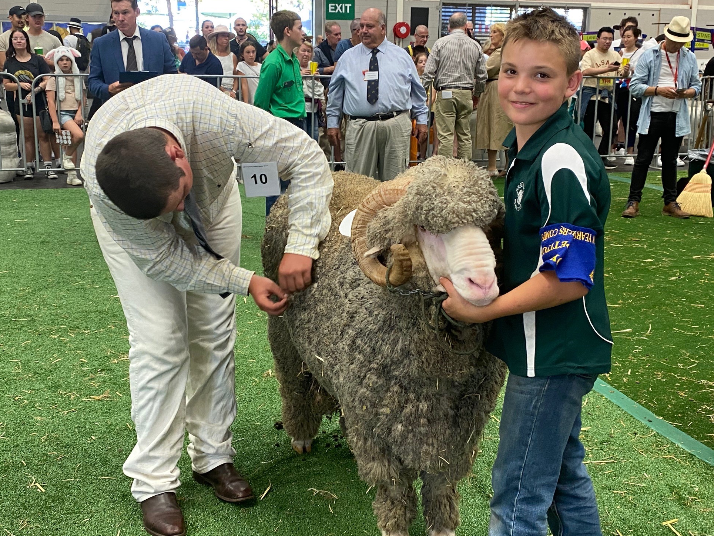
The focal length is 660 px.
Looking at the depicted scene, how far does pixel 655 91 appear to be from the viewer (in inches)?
289

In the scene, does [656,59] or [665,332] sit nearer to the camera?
[665,332]

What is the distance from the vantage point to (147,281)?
248 cm

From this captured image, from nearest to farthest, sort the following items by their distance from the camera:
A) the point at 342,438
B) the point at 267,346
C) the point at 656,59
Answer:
the point at 342,438
the point at 267,346
the point at 656,59

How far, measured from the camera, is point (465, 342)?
6.40 ft

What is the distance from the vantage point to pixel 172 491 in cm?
267

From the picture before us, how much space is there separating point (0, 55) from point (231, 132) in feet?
35.9

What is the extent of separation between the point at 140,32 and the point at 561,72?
5067 mm

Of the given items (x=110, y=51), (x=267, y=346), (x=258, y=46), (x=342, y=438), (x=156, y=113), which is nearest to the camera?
(x=156, y=113)

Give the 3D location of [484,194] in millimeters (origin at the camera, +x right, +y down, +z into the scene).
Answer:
(341, -197, 1762)

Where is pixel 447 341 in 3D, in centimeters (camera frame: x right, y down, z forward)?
(27, 22, 195)

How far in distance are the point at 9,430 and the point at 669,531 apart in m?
3.05

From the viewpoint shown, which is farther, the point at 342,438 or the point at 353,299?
the point at 342,438

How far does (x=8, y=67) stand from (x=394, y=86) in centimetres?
629

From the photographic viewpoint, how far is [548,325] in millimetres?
1724

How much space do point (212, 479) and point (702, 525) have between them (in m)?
2.02

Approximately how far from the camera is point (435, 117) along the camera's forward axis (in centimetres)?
924

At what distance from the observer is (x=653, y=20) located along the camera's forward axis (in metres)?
19.9

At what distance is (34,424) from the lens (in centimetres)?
336

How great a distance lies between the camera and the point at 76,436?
3275 millimetres

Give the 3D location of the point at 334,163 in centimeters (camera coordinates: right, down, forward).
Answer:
(-33, -151, 947)

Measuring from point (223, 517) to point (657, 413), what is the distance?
2277 mm
